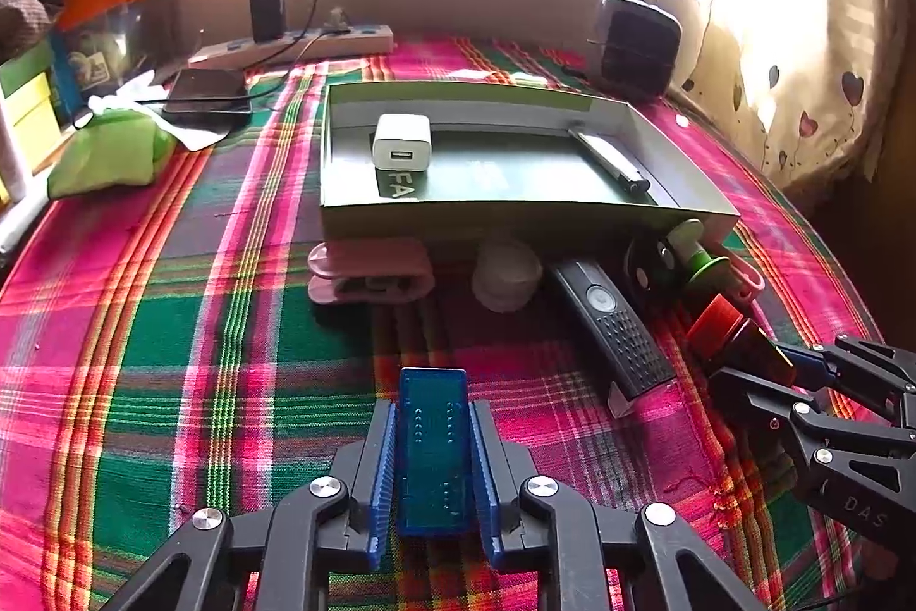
1. If the image were mirrored left-to-right, which side would the white round cap at (506, 274) be on relative to the power strip, left or right? Return JSON.
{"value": "left"}
2. Swinging the camera right or left: which one points it more at the phone? Return JSON.
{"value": "left"}
3. Moving the silver lighter the greatest distance sideways to touch a side border, which border, right or left, would it touch? Return JSON.
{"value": "left"}
4. Suppose the white round cap at (506, 274) and the silver lighter traded spots. Would the white round cap at (506, 274) then be farther from the camera than the silver lighter? Return JSON.
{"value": "yes"}
5. If a sideways scanning beam hits the white round cap at (506, 274) after the power strip, is it travelling toward the right or left? Return JSON.
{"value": "right"}
6. If this camera image were flipped horizontally twice, which side of the silver lighter would the white charger be on: left or right? Return JSON.
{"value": "left"}
